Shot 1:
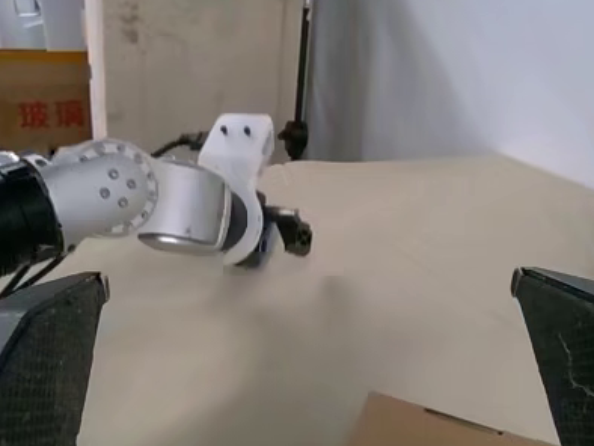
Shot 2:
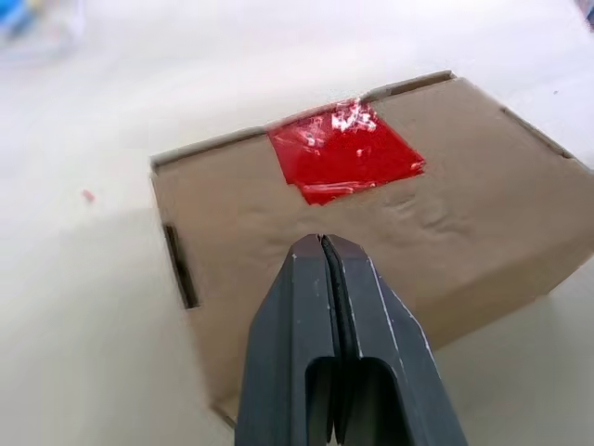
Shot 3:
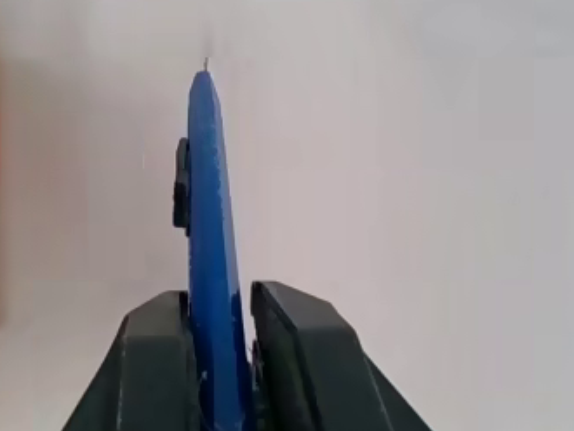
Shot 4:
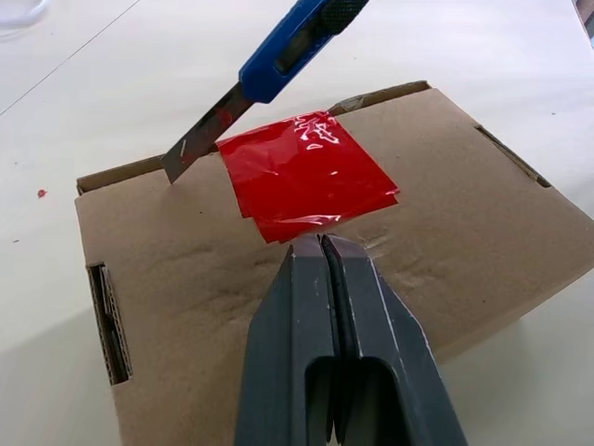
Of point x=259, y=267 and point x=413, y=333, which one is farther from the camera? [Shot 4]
Point x=259, y=267.

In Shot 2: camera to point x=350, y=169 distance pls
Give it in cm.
Approx. 12.5 cm.

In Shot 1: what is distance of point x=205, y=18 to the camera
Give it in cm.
Approx. 106.3 cm.

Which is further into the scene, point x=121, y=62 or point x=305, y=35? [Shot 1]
Point x=305, y=35.

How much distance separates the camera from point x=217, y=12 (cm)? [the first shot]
Approx. 106.9 cm.

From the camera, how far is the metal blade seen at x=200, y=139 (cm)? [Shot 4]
Approx. 12.3 cm.

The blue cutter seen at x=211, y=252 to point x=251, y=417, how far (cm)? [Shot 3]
Approx. 2.6 cm.

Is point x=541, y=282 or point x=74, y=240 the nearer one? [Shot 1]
Point x=541, y=282.

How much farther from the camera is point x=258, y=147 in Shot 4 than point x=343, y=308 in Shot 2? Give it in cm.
7.9 cm.

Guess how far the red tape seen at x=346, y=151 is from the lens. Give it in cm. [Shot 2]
Approx. 13.0 cm.

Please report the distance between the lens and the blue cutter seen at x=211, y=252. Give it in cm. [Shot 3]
Approx. 9.1 cm.

